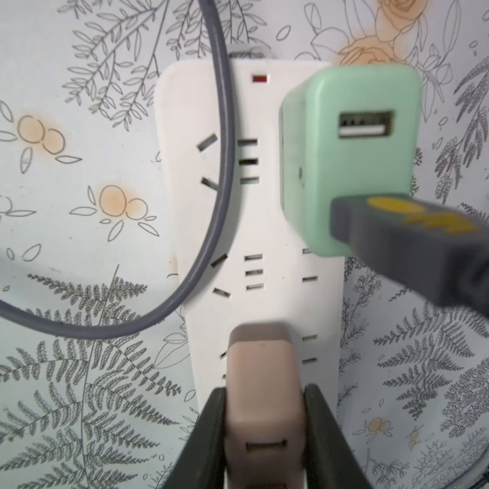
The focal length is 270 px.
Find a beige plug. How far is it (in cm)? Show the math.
Position in the image: (264, 401)
Opposite edges: (226, 406), (304, 406)
Size in the image = 304 - 226 = 78 px
Physical size ~ 2.2 cm
Depth = focal length * physical size / size in the image = 270 * 2.2 / 78 = 7.6 cm
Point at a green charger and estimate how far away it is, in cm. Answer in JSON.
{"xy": [351, 114], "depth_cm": 6.9}
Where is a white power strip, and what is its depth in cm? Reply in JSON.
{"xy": [272, 282], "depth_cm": 11.4}
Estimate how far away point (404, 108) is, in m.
0.069
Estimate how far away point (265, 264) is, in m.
0.112
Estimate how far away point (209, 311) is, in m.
0.113
